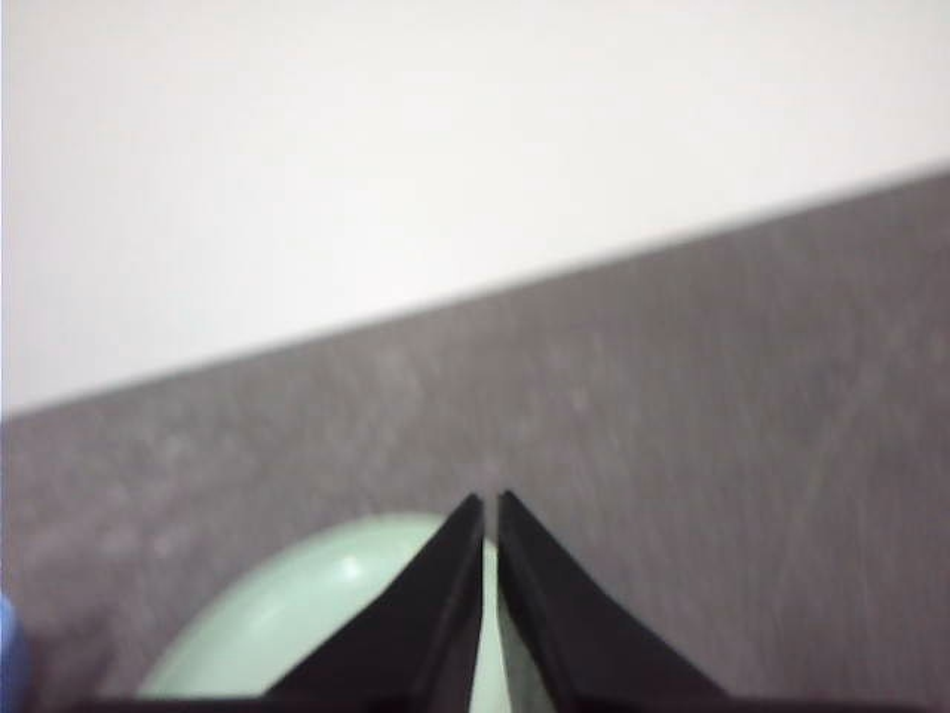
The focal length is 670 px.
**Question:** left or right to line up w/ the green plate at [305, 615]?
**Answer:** Left.

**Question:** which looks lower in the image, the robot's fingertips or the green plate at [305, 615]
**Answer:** The green plate at [305, 615].

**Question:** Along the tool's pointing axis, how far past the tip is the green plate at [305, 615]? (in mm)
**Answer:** 193mm.

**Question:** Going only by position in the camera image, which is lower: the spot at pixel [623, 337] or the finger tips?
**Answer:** The finger tips.

